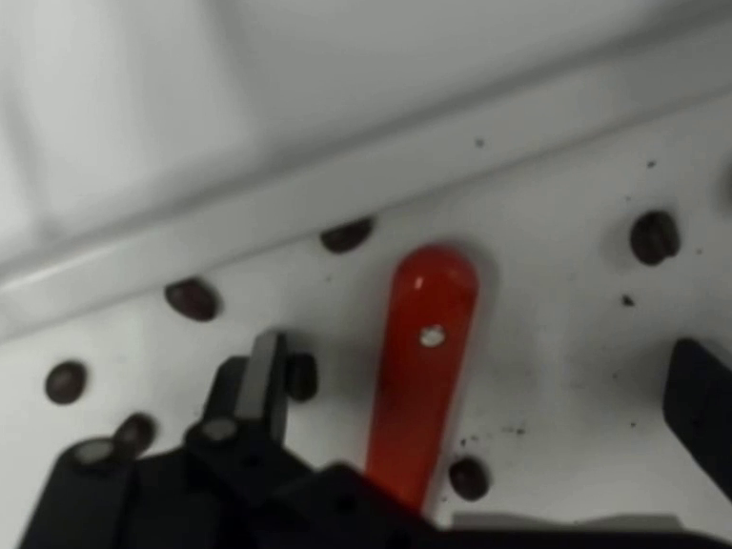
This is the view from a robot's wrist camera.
front-most of the spot at 567,506, the spot at 729,31: The spot at 729,31
lens-to-spot at 451,153 distance: 11.2 centimetres
the spot at 567,506 distance from the spot at 324,111: 11.3 centimetres
distance camera to the spot at 723,213: 14.2 centimetres
camera range gap the spot at 353,335 over the spot at 174,5: 2.9 centimetres
